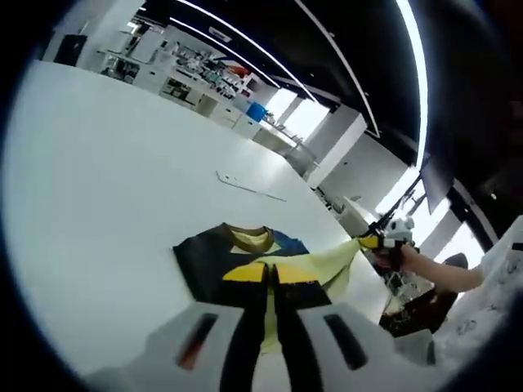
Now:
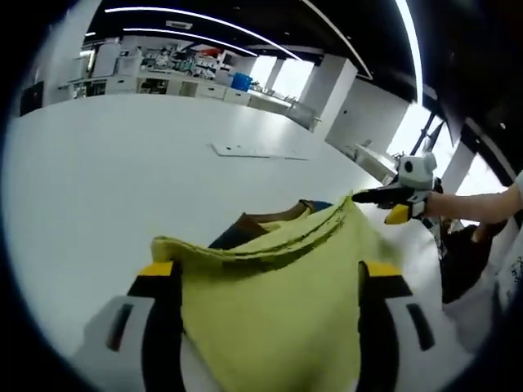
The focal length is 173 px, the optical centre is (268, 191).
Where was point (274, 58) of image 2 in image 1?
[295, 95]
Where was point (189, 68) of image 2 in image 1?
[214, 80]
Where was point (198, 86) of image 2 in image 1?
[217, 104]
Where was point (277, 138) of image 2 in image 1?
[269, 178]
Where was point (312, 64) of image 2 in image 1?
[327, 110]
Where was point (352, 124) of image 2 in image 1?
[349, 176]
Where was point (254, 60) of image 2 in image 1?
[275, 92]
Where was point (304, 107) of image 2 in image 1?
[307, 150]
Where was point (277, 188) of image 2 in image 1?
[252, 215]
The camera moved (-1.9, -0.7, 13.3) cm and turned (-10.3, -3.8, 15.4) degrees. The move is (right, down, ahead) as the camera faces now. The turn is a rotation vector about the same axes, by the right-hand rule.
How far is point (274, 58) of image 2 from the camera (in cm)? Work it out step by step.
Same point in image 1: (295, 95)
Lens distortion: too large to triangulate
Depth by eye ≈ 540.4 cm
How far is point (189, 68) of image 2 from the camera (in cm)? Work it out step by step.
Same point in image 1: (214, 80)
Lens distortion: too large to triangulate
Depth by eye ≈ 405.0 cm
